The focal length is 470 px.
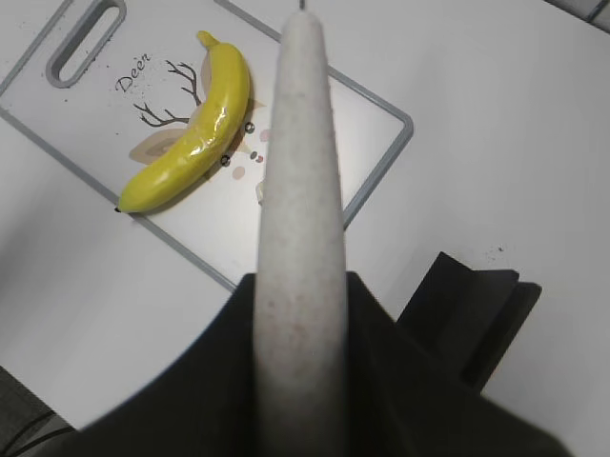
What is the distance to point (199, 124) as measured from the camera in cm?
41.3

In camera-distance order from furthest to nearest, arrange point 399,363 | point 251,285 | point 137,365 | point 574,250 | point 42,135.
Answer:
1. point 42,135
2. point 137,365
3. point 574,250
4. point 251,285
5. point 399,363

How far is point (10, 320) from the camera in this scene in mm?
456

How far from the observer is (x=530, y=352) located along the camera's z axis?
387 mm

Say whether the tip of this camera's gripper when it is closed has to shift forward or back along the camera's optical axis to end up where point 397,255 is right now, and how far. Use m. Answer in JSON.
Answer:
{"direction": "forward", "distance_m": 0.290}

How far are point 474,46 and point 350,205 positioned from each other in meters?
0.181

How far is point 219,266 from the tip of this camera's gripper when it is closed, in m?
0.318

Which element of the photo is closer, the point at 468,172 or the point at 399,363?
the point at 399,363

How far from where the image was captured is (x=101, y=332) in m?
0.441

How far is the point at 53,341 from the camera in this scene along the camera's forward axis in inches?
17.60

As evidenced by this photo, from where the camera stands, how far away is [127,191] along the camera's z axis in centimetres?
41.7

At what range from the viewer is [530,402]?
0.383 metres

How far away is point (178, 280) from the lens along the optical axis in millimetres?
436

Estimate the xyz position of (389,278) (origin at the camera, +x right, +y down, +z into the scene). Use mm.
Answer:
(72, 59, 410)

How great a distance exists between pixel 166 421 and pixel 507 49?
44.0 cm

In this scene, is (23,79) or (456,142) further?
(23,79)

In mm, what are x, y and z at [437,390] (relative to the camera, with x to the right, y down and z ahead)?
(19, 27, 69)

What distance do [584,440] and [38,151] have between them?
1.819ft

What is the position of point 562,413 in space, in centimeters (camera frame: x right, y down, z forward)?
(20.5, 16.3, 37.8)

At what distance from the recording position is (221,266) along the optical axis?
1.402ft

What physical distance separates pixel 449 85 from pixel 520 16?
0.284 ft

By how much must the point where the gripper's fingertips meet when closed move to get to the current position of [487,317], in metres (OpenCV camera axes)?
(0.111, 0.040, 0.166)

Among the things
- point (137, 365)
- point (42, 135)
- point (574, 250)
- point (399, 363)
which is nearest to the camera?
point (399, 363)

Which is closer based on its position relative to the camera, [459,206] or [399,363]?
[399,363]

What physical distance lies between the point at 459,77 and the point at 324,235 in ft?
1.229

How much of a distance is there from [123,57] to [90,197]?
0.467ft

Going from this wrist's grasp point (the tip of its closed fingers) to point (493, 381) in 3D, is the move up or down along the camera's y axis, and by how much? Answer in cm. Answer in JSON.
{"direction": "down", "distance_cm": 11.5}
